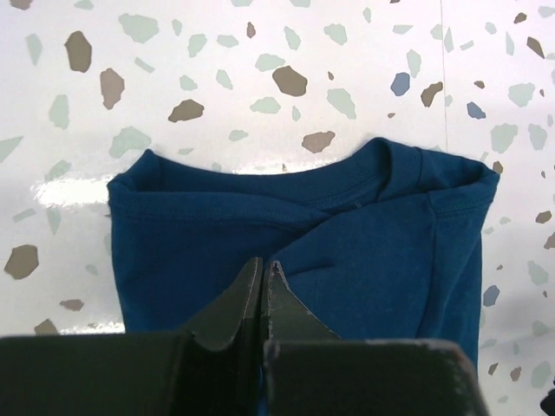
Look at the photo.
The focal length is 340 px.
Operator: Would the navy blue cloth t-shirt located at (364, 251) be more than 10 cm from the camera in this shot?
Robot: Yes
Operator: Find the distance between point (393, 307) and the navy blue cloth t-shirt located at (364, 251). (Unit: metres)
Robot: 0.041 m
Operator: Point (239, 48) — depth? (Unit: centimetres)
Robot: 18.9 cm
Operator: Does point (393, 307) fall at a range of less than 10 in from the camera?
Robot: Yes
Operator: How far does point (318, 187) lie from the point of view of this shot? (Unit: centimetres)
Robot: 20.0 cm
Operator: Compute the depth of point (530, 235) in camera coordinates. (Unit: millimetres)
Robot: 236 mm
